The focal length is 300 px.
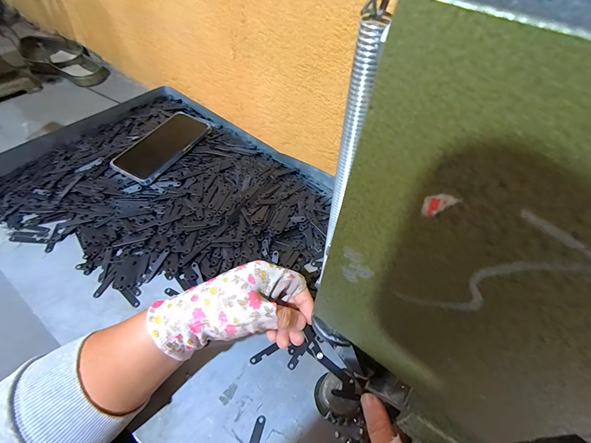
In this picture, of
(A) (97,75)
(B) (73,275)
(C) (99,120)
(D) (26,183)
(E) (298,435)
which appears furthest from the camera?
(A) (97,75)

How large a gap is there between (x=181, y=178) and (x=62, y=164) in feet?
0.657

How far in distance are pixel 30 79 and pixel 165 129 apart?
2.223m

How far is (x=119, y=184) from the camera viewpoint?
47.5 cm

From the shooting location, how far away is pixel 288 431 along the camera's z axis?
0.297m

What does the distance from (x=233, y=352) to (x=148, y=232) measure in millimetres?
207

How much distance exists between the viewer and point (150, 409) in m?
0.297

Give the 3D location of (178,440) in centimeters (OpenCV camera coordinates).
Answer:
(-11.2, 20.9, 28.7)

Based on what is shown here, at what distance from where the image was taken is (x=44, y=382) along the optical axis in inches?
9.69

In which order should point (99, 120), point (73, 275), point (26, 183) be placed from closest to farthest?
point (73, 275), point (26, 183), point (99, 120)

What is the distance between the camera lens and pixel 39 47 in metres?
2.061

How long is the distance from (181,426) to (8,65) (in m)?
2.626

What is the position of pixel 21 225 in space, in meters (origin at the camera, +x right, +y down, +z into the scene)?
(-0.393, 0.006, 0.430)

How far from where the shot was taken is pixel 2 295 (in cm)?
120.1

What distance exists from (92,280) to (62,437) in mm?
187

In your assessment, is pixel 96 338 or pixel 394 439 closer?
pixel 394 439

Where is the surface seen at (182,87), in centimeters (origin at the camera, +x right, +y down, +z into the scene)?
(-71.7, -85.6, 190.9)

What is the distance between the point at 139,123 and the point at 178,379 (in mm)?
457

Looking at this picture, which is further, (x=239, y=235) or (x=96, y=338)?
(x=239, y=235)

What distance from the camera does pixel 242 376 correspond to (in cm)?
32.6

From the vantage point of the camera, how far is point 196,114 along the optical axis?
59.4 cm

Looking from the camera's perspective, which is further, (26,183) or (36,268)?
(26,183)

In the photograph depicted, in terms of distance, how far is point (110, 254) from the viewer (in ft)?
1.326
